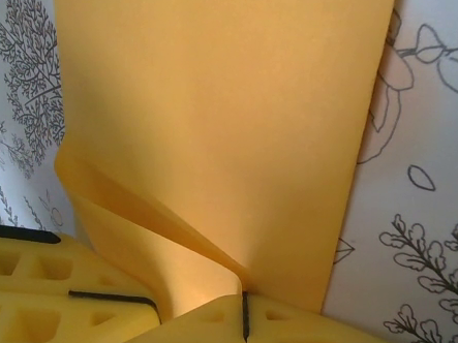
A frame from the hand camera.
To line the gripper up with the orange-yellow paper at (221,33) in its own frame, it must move 61 millimetres up.
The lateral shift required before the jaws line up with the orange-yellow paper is 5 millimetres to the left.
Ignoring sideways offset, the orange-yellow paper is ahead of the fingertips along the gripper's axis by 8 millimetres.
